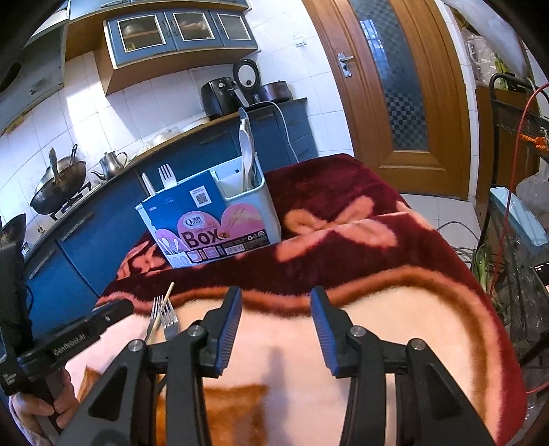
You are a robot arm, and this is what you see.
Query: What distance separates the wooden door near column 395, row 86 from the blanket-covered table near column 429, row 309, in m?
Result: 1.375 m
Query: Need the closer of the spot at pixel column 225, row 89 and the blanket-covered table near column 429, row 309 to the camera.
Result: the blanket-covered table near column 429, row 309
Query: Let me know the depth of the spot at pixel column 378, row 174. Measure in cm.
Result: 131.9 cm
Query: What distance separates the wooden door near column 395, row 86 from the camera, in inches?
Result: 34.4 in
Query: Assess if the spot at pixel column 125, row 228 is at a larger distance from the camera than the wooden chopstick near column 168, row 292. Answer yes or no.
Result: yes
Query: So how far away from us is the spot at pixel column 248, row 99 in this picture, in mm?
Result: 1168 mm
